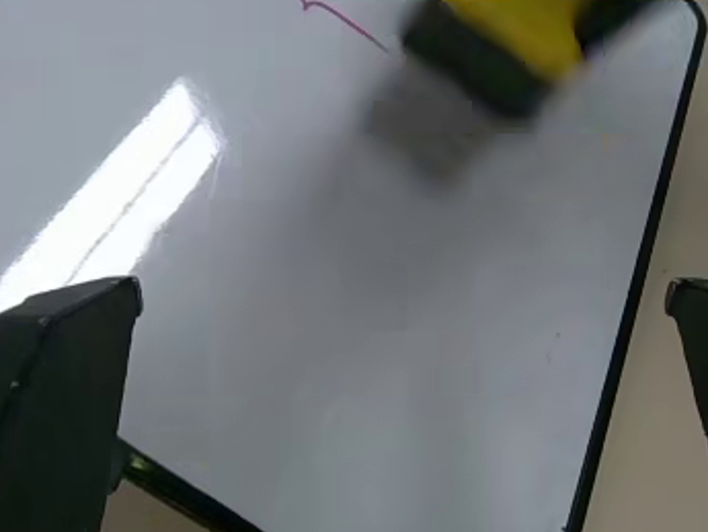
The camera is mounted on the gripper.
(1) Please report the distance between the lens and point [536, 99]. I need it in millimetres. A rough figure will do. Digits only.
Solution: 176
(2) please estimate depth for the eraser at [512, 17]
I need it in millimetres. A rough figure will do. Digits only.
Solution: 170
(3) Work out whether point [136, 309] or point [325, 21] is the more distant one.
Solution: point [325, 21]
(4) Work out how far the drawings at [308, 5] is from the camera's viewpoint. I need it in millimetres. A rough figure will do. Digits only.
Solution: 242
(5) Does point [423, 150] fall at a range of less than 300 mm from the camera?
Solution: yep
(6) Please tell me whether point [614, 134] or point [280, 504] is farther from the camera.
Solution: point [614, 134]
